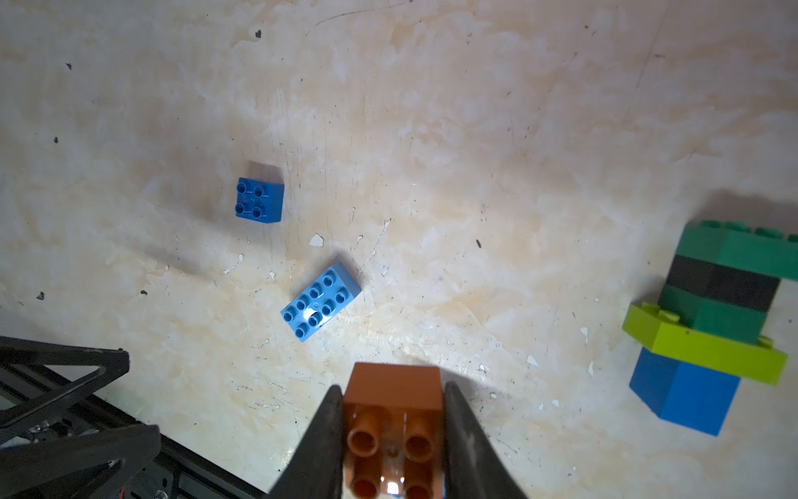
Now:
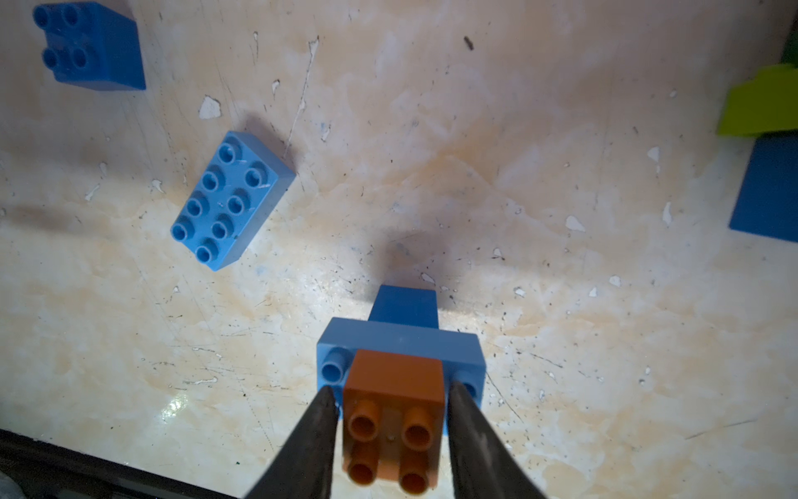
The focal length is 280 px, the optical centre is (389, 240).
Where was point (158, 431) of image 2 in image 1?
[227, 434]
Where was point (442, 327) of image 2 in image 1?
hidden
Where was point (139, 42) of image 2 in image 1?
[283, 195]
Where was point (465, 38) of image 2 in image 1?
[477, 240]
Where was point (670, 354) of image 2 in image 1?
[590, 461]
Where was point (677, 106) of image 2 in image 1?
[599, 307]
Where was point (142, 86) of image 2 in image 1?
[279, 220]
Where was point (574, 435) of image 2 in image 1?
out of view
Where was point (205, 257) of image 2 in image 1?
[300, 334]
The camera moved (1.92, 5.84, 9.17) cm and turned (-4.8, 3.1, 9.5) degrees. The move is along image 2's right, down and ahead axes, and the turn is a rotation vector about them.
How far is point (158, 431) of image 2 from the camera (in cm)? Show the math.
Same point in image 1: (227, 434)
Lens distortion: small, but non-square pixels can throw off triangulation
Depth by eye ≈ 21.0 cm
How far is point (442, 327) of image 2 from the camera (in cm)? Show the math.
Same point in image 1: hidden, so can't triangulate
Depth by eye ≈ 16.1 cm
